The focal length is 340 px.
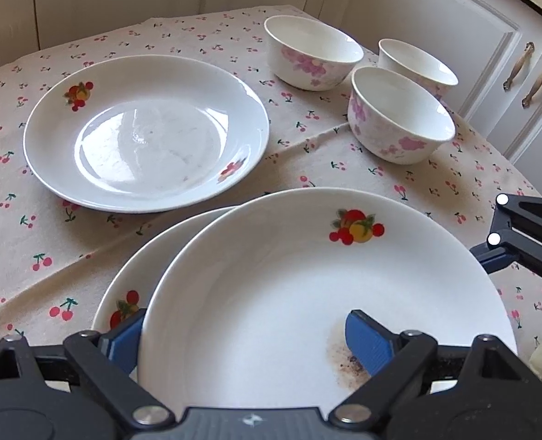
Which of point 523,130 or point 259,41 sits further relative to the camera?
point 523,130

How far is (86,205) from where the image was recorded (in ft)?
0.55

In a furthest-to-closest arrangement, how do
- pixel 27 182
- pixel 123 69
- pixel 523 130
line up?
pixel 523 130 → pixel 123 69 → pixel 27 182

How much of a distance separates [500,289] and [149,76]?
1.171ft

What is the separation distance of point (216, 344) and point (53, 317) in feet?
0.31

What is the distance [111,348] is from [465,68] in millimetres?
878

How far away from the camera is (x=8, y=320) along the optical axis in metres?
0.14

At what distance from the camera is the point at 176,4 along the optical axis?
618 mm

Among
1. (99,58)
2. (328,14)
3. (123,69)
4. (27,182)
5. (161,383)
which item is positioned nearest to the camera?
(161,383)

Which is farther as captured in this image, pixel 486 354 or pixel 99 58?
pixel 99 58

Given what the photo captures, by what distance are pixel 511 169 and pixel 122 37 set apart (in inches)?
20.62

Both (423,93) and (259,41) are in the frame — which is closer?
(423,93)

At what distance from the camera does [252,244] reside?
0.17 meters

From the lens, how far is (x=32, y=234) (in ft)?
0.59

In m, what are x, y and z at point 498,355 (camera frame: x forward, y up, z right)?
(0.078, -0.038, 0.067)

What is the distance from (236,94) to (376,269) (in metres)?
0.18

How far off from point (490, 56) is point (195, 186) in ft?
2.53

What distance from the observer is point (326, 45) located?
0.36m

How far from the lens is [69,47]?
314 millimetres

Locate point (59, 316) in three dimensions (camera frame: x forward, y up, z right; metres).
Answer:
(0.157, -0.052, -0.115)

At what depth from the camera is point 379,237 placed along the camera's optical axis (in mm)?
184

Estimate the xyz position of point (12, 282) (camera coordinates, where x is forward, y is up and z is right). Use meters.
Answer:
(0.159, -0.036, -0.152)

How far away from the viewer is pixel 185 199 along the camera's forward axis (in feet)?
0.65
